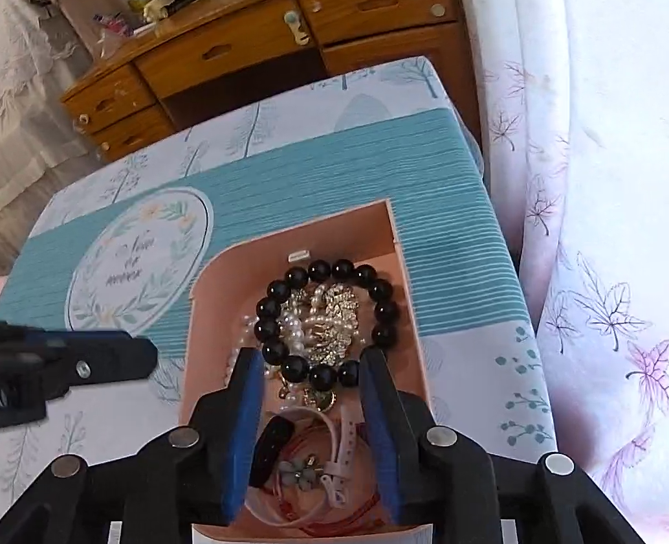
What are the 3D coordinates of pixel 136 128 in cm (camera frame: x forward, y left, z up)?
(107.2, 61.3, 44.9)

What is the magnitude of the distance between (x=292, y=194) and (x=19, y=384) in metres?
0.294

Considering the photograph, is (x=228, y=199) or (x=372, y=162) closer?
(x=372, y=162)

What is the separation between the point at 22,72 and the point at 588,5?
155.1 cm

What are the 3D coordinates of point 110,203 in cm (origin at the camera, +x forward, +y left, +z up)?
(47.4, 30.4, 9.4)

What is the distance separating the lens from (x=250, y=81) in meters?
0.940

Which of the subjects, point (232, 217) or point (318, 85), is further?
point (318, 85)

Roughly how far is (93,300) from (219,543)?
0.930 feet

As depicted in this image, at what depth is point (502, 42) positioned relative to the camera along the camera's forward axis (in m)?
0.494

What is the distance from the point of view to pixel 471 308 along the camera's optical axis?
0.229 meters

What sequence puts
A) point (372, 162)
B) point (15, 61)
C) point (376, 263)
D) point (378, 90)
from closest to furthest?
point (376, 263) < point (372, 162) < point (378, 90) < point (15, 61)

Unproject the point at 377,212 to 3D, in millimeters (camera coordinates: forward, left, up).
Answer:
(239, -26, 36)

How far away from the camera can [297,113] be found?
435mm

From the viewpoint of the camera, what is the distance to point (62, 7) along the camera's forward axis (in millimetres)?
914

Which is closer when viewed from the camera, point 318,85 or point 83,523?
point 83,523

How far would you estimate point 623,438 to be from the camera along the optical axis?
0.341 m

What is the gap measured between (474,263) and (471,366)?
7.0cm

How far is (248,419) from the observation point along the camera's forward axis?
9.2 cm

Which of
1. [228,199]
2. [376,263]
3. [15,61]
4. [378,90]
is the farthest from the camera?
[15,61]

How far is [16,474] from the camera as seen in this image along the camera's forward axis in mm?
251

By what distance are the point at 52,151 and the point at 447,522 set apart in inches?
58.25

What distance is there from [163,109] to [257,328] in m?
1.043

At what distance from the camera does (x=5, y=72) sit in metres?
0.917
